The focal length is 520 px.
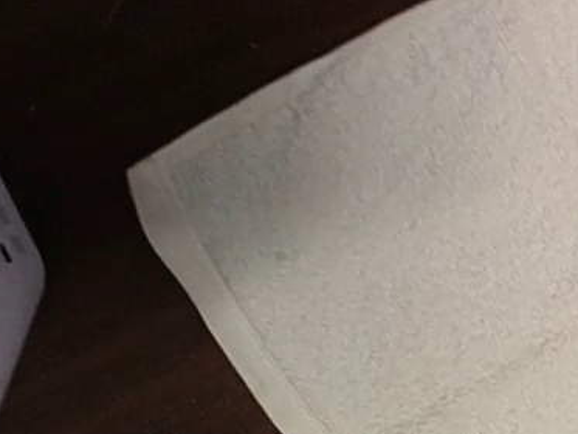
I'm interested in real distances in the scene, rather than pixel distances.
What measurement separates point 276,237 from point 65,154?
0.07 meters

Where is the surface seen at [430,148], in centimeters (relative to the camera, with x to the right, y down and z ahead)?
(4.3, -2.1, 15.6)

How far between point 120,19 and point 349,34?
0.07 m

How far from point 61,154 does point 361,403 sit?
134 mm

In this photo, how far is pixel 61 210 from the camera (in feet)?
0.54

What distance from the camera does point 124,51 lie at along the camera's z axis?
5.96 inches

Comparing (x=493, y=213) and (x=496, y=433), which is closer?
(x=493, y=213)

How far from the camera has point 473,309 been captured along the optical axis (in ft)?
0.55

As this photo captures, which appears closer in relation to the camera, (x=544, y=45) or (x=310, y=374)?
(x=544, y=45)

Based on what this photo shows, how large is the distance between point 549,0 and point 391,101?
0.06 meters

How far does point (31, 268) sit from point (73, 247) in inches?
0.65

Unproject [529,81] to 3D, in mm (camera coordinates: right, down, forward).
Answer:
(76, -43, 150)

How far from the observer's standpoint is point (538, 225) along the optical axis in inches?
6.32

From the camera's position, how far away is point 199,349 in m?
0.17

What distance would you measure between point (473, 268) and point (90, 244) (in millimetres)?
128

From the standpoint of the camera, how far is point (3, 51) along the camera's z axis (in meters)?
0.15

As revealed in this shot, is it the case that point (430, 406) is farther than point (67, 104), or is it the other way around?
point (430, 406)

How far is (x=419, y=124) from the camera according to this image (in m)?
0.15

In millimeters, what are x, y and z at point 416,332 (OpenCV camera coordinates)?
(43, 39, 170)

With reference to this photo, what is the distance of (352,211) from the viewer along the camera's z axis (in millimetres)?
161

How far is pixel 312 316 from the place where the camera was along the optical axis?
170 millimetres
